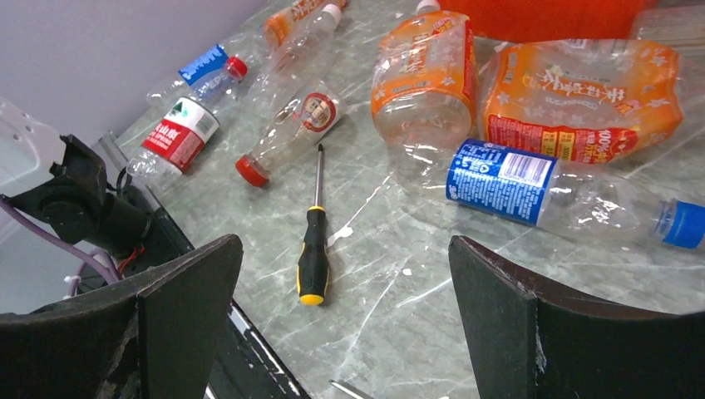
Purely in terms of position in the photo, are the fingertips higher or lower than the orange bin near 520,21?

lower

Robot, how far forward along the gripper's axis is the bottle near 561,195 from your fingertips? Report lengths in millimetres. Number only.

90

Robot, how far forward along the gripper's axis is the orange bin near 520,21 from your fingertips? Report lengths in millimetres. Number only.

326

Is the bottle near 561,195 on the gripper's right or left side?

right

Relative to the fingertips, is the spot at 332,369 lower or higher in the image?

lower

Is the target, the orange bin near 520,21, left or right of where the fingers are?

right

